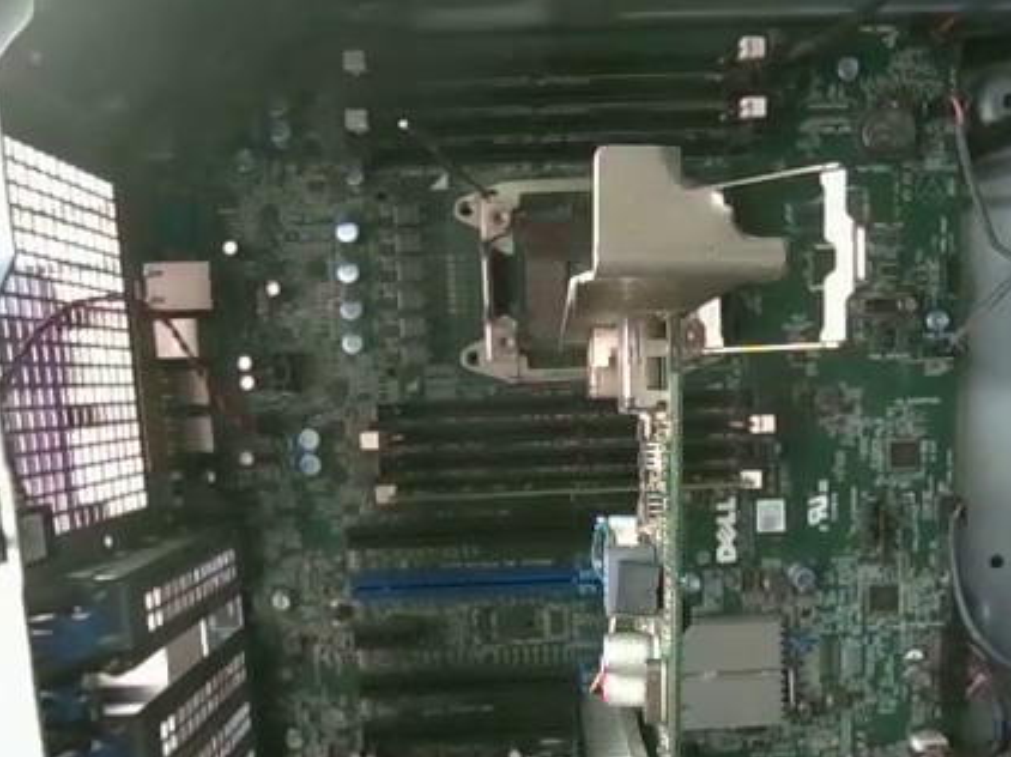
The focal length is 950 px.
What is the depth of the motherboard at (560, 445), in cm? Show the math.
True size ≈ 28.2 cm
Opposite edges: (232, 457), (951, 431)
Size in the image = √((951 − 232)² + (457 − 431)²) = 719 px
Depth = focal length × true size ÷ size in the image = 950 × 28.2 ÷ 719 = 37.3 cm
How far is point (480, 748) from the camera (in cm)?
39.1
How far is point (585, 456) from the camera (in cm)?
37.1
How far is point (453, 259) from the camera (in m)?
0.362
